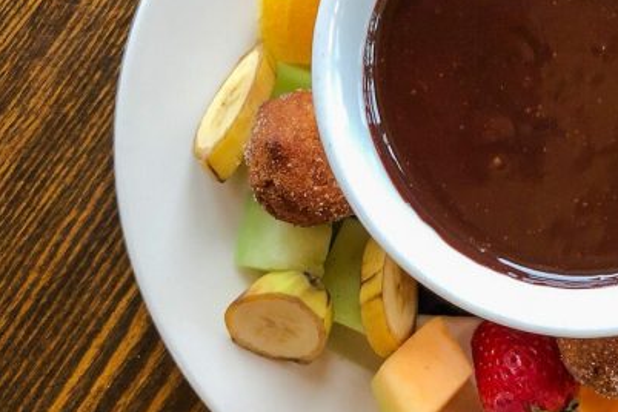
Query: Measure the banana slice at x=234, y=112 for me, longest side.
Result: around 4.3 centimetres
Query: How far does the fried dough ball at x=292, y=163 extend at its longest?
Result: around 4.0 centimetres
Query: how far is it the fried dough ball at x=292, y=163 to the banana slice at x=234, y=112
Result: around 2.8 centimetres
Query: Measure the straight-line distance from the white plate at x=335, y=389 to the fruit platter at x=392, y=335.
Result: around 3.2 centimetres
